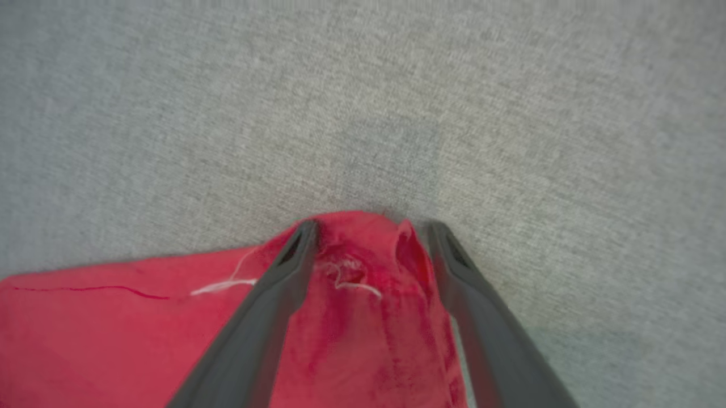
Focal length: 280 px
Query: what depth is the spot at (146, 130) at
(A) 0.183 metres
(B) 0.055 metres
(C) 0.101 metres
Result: C
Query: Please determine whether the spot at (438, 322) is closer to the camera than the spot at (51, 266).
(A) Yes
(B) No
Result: A
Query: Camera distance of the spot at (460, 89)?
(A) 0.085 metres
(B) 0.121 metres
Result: A
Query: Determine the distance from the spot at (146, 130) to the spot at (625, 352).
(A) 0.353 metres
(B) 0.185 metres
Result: B
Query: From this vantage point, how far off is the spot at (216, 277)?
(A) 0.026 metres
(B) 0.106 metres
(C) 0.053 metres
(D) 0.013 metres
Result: B
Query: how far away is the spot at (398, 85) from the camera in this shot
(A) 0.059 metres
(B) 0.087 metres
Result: B
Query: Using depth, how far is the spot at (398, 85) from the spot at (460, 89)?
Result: 0.019 metres
